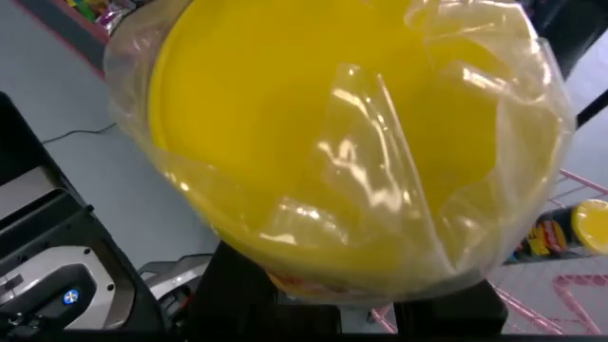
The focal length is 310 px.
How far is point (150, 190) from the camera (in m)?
1.336
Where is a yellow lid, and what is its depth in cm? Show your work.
Position in the image: (590, 218)
Edge pixels: (590, 199), (590, 249)
Size in pixels = 249 - 199 = 50 px
Physical size ≈ 6.4 cm
Distance = focal length · physical size / size in pixels = 310 · 6.4 / 50 = 39.7 cm
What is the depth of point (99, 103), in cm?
156.3
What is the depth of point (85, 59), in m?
1.697
